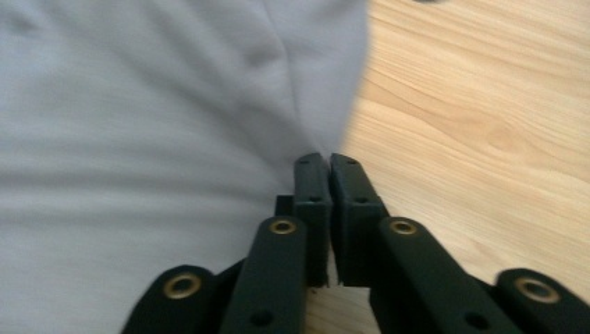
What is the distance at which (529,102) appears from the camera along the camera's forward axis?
0.155 m

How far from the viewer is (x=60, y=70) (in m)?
0.116

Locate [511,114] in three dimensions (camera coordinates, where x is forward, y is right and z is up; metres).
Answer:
(0.150, 0.108, 0.026)

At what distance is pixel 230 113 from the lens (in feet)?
0.376

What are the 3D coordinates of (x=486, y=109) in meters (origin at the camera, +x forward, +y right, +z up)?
(0.150, 0.095, 0.029)

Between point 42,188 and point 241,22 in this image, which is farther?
point 241,22

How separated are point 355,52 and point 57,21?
14.1cm

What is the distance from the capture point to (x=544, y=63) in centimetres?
17.1

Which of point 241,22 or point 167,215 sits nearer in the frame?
point 167,215

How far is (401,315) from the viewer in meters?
0.060

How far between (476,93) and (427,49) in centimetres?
3.6

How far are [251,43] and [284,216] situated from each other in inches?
3.80

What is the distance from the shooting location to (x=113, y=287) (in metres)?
0.081

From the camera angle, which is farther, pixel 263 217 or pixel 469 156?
pixel 469 156

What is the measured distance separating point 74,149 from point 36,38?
0.229 feet

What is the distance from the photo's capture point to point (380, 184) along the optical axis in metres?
0.124

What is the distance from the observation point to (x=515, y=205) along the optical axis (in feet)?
0.414
